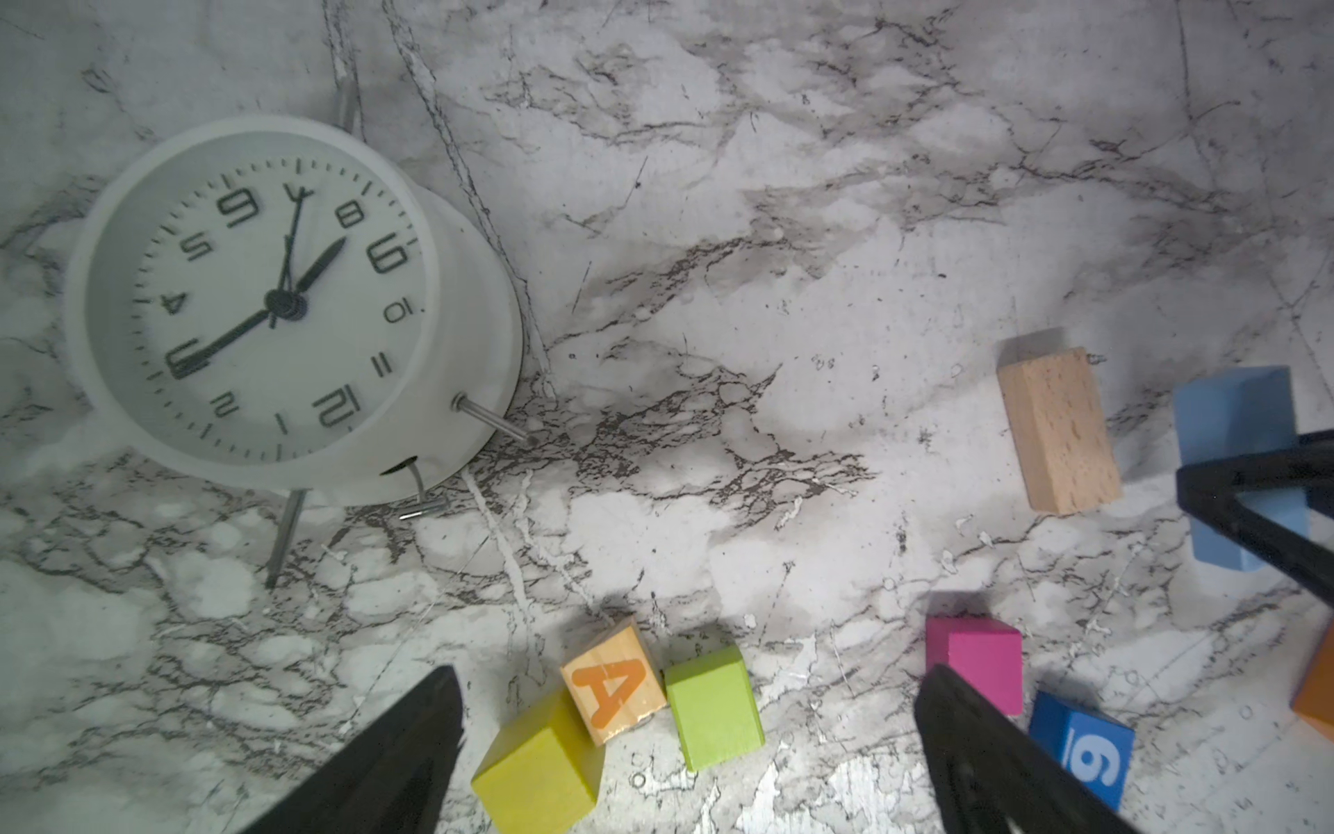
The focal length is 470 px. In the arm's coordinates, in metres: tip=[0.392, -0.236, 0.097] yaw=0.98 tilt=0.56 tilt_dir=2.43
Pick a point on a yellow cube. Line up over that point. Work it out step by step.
Yellow cube: pixel (537, 769)
Going straight down, the gripper lands at: (663, 586)
Offset right in the image ≈ -0.042 m
Offset up in the image ≈ -0.047 m
Image right, in the arm's axes = (cos(yaw), sin(yaw)) = (cos(0.98), sin(0.98)) = (0.557, 0.830)
Image up, in the arm's axes = (-sin(yaw), cos(yaw)) = (-0.830, 0.557)
Move = offset right × image right + offset up × image up = -0.042 × (0.557, 0.830) + (-0.047) × (-0.830, 0.557) = (0.016, -0.061) m
Target = tip + move = (0.392, -0.236) + (0.016, -0.061) = (0.408, -0.297) m
Length of the move = √(0.016² + (-0.061)²) = 0.063 m
Lined up before the move (within 0.02 m)? 0.063 ≥ 0.02, so no
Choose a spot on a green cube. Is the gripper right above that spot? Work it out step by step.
Green cube: pixel (711, 707)
Going straight down, the gripper lands at: (663, 586)
Offset right in the image ≈ 0.016 m
Offset up in the image ≈ -0.037 m
Image right, in the arm's axes = (cos(yaw), sin(yaw)) = (cos(0.98), sin(0.98)) = (0.557, 0.830)
Image up, in the arm's axes = (-sin(yaw), cos(yaw)) = (-0.830, 0.557)
Move = offset right × image right + offset up × image up = 0.016 × (0.557, 0.830) + (-0.037) × (-0.830, 0.557) = (0.040, -0.007) m
Target = tip + move = (0.392, -0.236) + (0.040, -0.007) = (0.432, -0.243) m
Length of the move = √(0.040² + (-0.007)²) = 0.041 m
Lined up (within 0.02 m)? 0.041 ≥ 0.02, so no
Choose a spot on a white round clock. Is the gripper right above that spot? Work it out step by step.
White round clock: pixel (289, 310)
Going straight down, the gripper lands at: (663, 586)
Offset right in the image ≈ -0.113 m
Offset up in the image ≈ 0.087 m
Image right, in the arm's axes = (cos(yaw), sin(yaw)) = (cos(0.98), sin(0.98)) = (0.557, 0.830)
Image up, in the arm's axes = (-sin(yaw), cos(yaw)) = (-0.830, 0.557)
Move = offset right × image right + offset up × image up = -0.113 × (0.557, 0.830) + 0.087 × (-0.830, 0.557) = (-0.135, -0.045) m
Target = tip + move = (0.392, -0.236) + (-0.135, -0.045) = (0.257, -0.281) m
Length of the move = √((-0.135)² + (-0.045)²) = 0.142 m
Lined up (within 0.02 m)? 0.142 ≥ 0.02, so no
